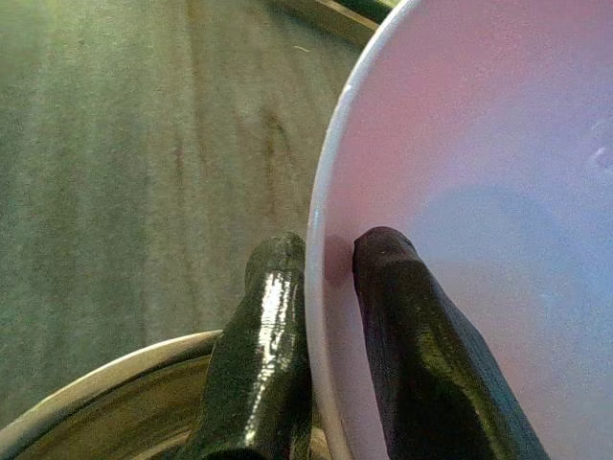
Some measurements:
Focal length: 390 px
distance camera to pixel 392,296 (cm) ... 6.6
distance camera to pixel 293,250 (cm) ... 8.1
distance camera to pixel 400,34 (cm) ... 8.1
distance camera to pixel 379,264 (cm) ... 7.4
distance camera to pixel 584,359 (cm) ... 12.4
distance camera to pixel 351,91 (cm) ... 7.3
